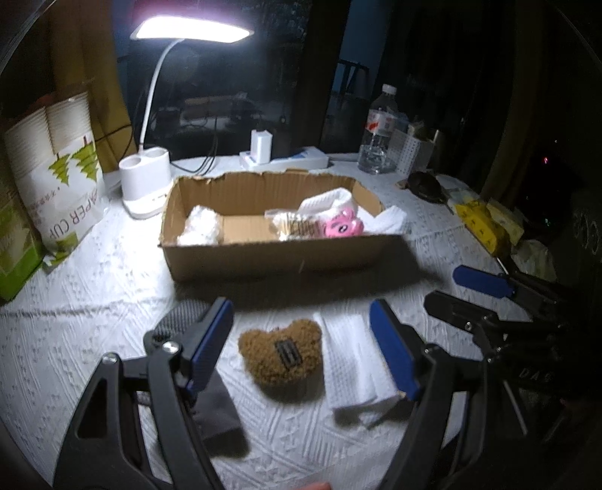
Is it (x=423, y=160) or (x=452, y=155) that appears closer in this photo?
(x=423, y=160)

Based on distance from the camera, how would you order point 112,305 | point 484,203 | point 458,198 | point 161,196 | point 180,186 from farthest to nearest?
point 458,198
point 484,203
point 161,196
point 180,186
point 112,305

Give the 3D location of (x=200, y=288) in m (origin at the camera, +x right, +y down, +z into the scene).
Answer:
(-0.107, 0.049, 0.230)

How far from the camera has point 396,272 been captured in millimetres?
298

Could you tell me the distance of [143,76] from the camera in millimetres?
282

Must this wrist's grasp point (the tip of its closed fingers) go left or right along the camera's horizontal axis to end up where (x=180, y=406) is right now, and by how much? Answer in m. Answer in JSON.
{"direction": "left", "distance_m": 0.034}

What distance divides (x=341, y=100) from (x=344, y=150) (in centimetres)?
16.2

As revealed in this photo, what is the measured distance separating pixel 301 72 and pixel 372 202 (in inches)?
16.28

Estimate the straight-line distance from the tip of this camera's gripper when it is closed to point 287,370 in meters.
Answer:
0.073

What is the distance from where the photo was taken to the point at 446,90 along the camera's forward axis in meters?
0.652

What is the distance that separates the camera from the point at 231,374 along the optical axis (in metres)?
0.172

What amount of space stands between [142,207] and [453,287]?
0.490m

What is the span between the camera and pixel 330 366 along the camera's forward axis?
6.89 inches

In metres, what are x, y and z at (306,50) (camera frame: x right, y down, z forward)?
(0.017, -0.473, 0.421)

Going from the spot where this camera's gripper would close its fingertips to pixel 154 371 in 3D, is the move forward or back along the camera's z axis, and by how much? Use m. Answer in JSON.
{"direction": "back", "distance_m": 0.074}

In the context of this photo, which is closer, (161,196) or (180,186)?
(180,186)

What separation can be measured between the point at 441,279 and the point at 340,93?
20.92 inches

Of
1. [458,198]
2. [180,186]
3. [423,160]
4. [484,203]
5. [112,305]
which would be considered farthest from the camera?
[423,160]

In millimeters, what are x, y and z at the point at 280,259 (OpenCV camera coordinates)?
(-19, 16, 235)

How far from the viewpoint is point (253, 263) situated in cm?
23.0

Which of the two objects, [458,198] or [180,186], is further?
[458,198]

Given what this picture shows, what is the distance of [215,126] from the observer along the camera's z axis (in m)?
0.444

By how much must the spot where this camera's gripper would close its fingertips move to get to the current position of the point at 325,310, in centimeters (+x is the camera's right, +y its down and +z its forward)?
(2.8, 3.7, 10.9)

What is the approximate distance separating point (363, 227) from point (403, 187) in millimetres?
307

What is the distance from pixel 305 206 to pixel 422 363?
10.84 inches

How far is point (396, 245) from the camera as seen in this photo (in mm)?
339

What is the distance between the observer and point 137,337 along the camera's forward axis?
170 millimetres
